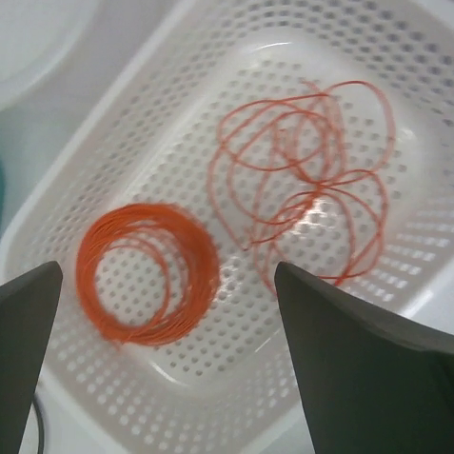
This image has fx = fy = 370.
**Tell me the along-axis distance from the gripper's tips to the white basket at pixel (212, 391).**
1.0 cm

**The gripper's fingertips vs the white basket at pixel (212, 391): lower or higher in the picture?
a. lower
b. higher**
b.

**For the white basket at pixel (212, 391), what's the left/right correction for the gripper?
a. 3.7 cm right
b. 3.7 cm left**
a.

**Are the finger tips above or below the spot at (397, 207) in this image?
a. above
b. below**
b.

